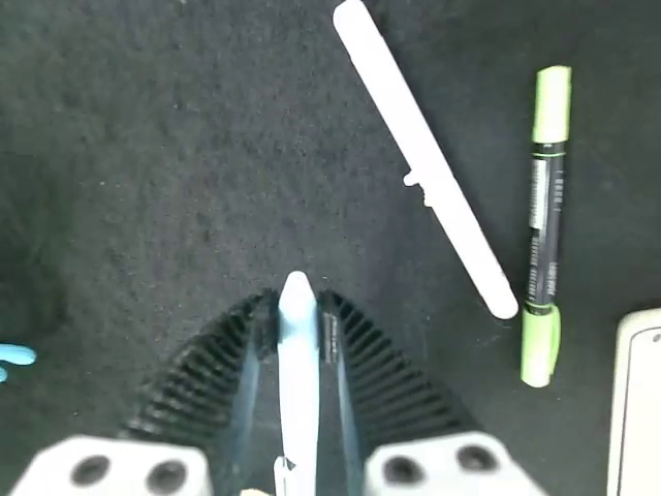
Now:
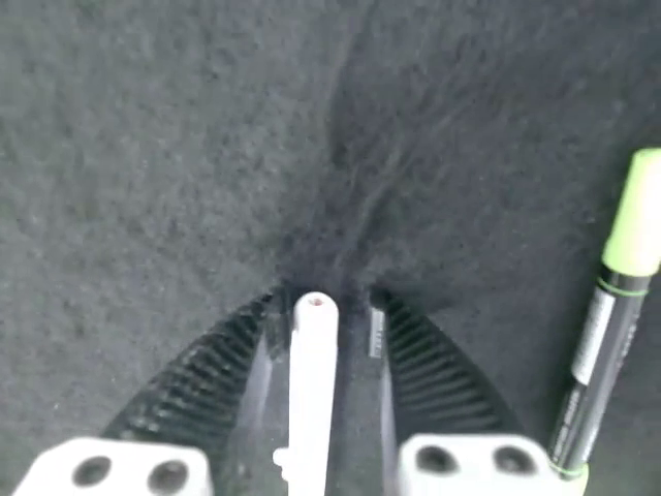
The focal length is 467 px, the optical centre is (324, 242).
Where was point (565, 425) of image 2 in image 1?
[533, 266]
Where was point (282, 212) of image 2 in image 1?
[343, 129]
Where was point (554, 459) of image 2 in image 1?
[530, 298]
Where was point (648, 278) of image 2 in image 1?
[562, 143]
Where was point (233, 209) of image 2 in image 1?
[314, 130]
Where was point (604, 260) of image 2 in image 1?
[534, 140]
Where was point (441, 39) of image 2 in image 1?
[427, 18]
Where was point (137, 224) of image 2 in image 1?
[255, 147]
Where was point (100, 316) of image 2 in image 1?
[225, 219]
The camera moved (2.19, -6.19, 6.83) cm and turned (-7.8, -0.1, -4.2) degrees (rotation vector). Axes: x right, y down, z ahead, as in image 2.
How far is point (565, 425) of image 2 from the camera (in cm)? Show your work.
Match in image 1: (533, 266)
Lens distortion: small
Corrected for the turn = (533, 266) rotated by (7.8, 0.1, 4.2) degrees = (534, 218)
Shift in y = 218 - 425 = -207 px
Pixels from centre = 218 - 242 = -24 px
Depth = (focal length × move down - pixels from centre × move ahead) / shift = (467 × (-6.19) - (-24) × 6.83) / (-207) = (-2890.73 - (-163.92)) / (-207) = -2726.81 / (-207) = 13.2 cm
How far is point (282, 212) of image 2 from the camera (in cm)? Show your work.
Match in image 1: (343, 129)
Lens distortion: small
Corrected for the turn = (343, 129) rotated by (7.8, 0.1, 4.2) degrees = (356, 61)
Shift in y = 61 - 212 = -151 px
Pixels from centre = 61 - 242 = -181 px
Depth = (focal length × move down - pixels from centre × move ahead) / shift = (467 × (-6.19) - (-181) × 6.83) / (-151) = (-2890.73 - (-1236.23)) / (-151) = -1654.5 / (-151) = 11.0 cm
